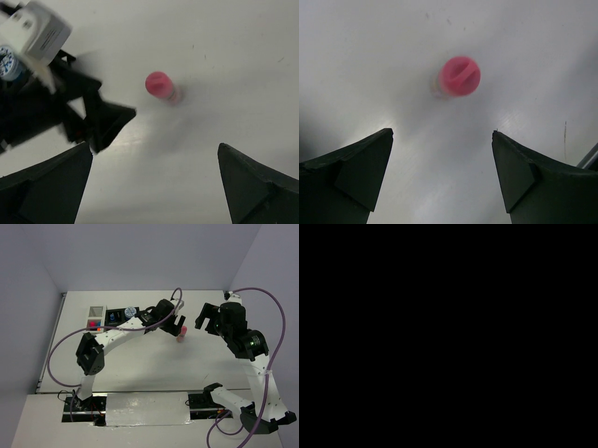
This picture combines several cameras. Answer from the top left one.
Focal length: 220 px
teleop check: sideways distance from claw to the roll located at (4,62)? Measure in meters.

Left by 0.291 m.

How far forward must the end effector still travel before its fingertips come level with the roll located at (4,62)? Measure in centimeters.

Approx. 26.0 cm.

